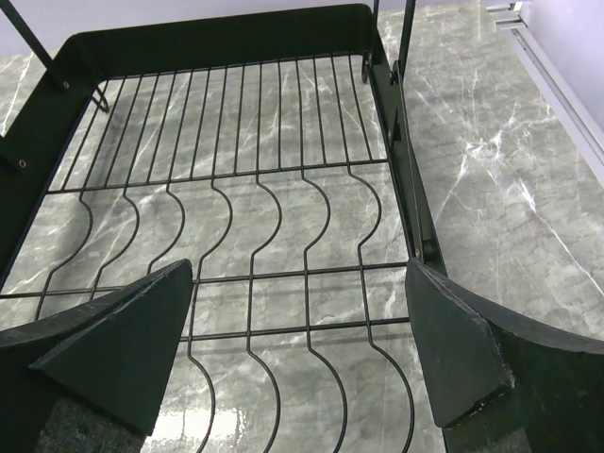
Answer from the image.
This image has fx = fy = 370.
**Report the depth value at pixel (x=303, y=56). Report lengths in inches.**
It's about 14.6 in away.

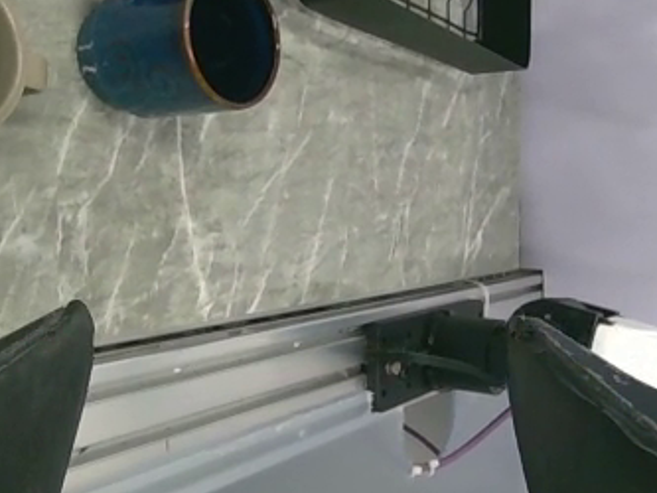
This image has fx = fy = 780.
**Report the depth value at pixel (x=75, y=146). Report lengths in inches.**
It's about 14.6 in away.

